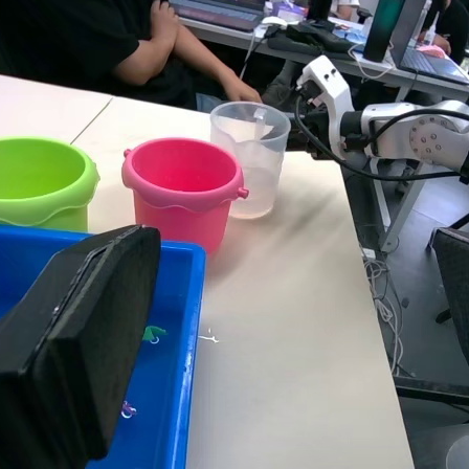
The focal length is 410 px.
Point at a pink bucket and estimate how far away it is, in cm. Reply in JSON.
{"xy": [186, 181], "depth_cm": 42.1}
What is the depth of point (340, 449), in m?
0.285
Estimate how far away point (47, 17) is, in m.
0.803
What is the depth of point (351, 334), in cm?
37.1
